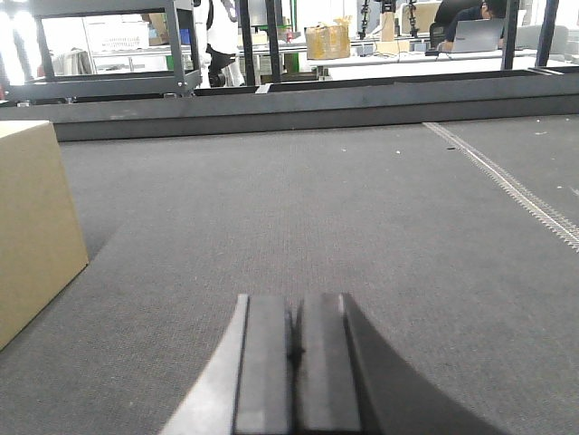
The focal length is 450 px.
From the look of it, the surface at [519, 341] is 32.5 centimetres from the camera.
The surface at [225, 412] lies at roughly 7.4 centimetres from the camera.
Of the surface at [517, 113] and the surface at [84, 164], the one nearer the lens is the surface at [84, 164].
Comparing the surface at [232, 368] with the surface at [34, 149], the nearer to the camera is the surface at [232, 368].
In camera coordinates, the surface at [209, 277] has a depth of 43.1 centimetres.
From the surface at [209, 277] to the surface at [225, 412] it is 36.4 centimetres.
Measured in 3D, the distance from the surface at [34, 149] to the surface at [519, 341] is 41.8 centimetres.
